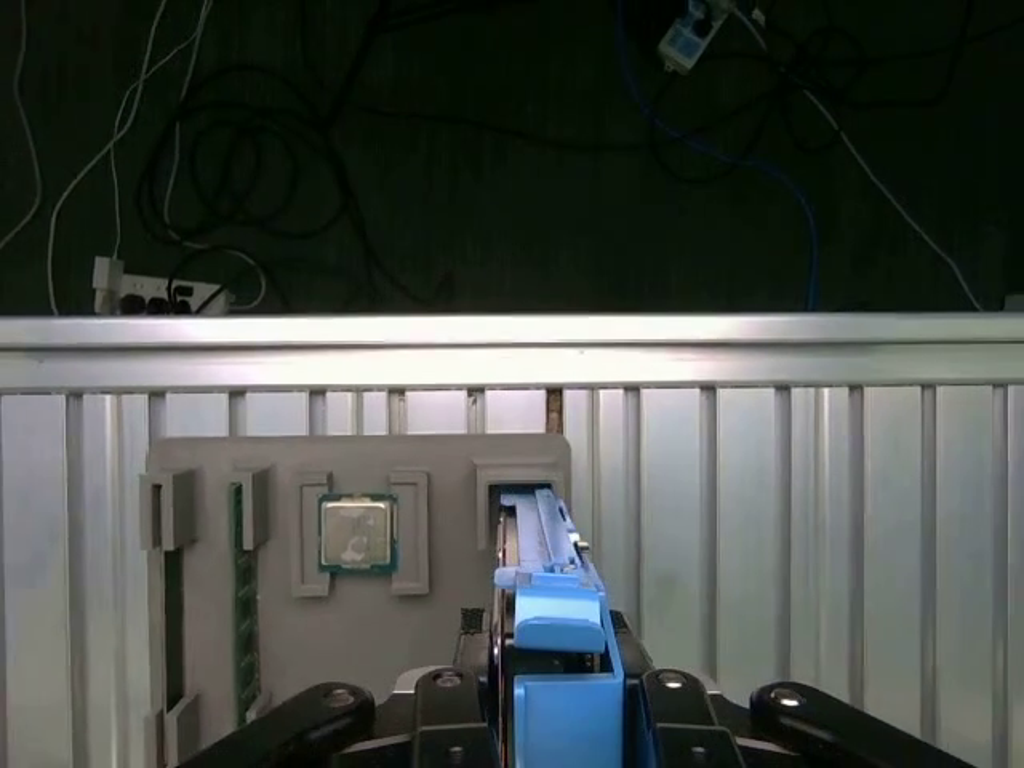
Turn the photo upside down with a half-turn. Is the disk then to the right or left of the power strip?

Left

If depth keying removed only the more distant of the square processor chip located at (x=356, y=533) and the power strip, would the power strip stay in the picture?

No

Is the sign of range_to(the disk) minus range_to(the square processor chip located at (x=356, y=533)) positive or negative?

Negative

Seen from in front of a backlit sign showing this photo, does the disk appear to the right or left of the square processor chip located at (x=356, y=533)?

Right

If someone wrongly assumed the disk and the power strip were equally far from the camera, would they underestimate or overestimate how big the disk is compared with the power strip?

Overestimate

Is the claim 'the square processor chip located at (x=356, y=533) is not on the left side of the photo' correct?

No

